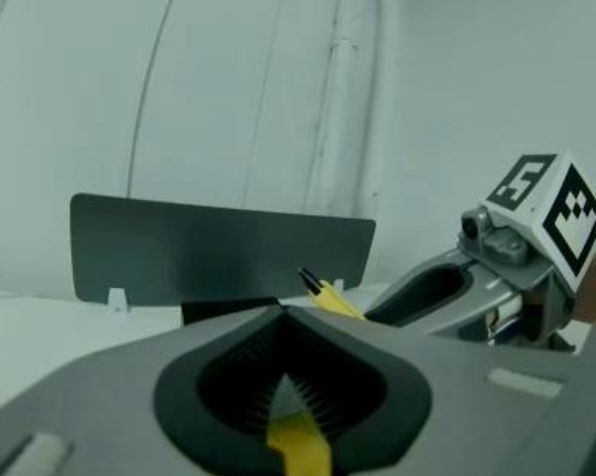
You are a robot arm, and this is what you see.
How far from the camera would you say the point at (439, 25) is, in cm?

Estimated at 65.3 cm.

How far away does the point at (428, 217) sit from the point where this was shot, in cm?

It's roughly 80.9 cm from the lens.

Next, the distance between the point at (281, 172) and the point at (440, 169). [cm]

approx 59.9 cm

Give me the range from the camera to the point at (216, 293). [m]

It's 0.539 m away.

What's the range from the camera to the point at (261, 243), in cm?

About 55.1 cm from the camera.

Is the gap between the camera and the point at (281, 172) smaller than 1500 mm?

yes

